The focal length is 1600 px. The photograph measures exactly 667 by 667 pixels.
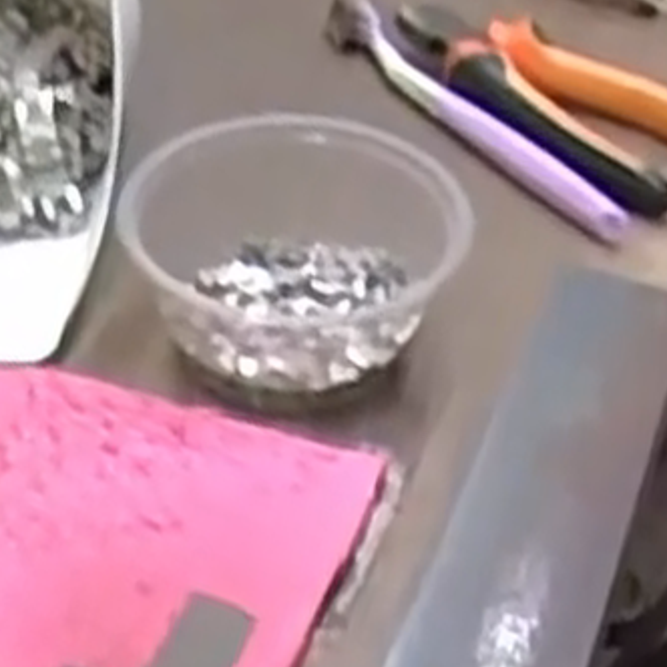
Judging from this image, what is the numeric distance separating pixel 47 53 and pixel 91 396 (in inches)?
5.89

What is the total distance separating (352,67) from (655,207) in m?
0.15

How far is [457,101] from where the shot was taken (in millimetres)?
621

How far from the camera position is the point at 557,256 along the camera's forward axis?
564mm

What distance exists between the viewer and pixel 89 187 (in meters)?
0.55

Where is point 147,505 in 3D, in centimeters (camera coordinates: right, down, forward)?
(-5.2, 4.7, 45.5)

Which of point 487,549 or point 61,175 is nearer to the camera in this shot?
point 487,549

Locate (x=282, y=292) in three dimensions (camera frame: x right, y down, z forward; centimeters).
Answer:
(-1.7, -1.4, 53.0)

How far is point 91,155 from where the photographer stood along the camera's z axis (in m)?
0.55

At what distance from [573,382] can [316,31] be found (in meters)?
0.24

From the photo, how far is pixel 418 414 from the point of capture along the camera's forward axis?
503mm

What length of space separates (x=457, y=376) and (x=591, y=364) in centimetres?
4.4

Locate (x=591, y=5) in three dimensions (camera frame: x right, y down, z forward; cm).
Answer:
(11.8, -14.9, 71.6)

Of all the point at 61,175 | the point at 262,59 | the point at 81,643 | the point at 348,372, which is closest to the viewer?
the point at 81,643

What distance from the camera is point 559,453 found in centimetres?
48.7

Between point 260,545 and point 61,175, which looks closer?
point 260,545

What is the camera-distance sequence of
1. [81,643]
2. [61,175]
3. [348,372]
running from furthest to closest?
[61,175]
[348,372]
[81,643]

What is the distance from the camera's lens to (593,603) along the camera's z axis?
1.449 feet

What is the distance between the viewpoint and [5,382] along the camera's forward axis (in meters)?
0.49

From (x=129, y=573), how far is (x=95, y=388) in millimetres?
70

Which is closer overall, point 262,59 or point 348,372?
point 348,372

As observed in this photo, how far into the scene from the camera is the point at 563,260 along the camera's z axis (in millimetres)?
561

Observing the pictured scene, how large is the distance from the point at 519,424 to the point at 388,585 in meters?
0.07
